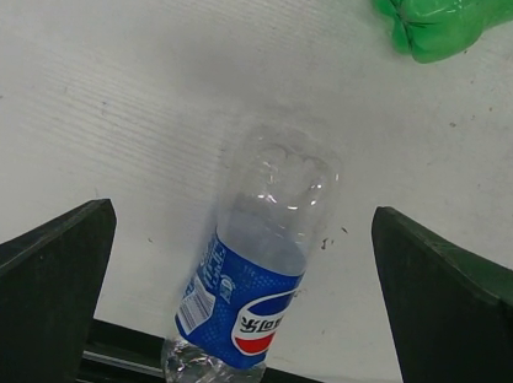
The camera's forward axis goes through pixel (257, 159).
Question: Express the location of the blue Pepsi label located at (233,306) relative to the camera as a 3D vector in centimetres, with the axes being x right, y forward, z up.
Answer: (-1.4, 27.7, -8.5)

